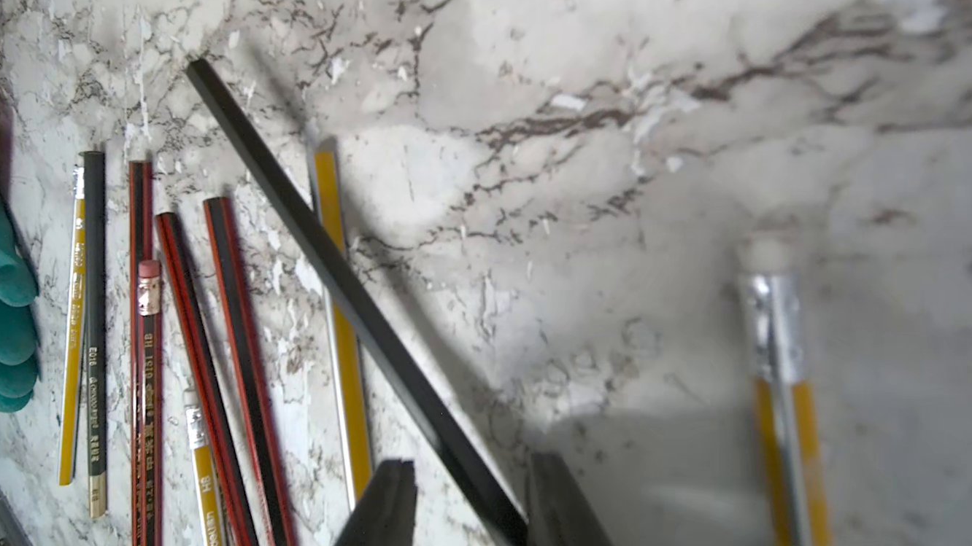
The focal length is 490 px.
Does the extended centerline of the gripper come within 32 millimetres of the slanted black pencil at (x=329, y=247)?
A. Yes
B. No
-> B
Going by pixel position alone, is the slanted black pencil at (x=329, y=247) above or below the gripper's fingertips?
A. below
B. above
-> B
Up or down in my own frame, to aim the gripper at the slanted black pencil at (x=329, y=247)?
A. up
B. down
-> A
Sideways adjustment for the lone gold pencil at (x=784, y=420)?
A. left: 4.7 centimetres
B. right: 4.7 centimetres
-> B
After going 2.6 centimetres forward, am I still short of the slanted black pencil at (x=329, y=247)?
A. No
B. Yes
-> B
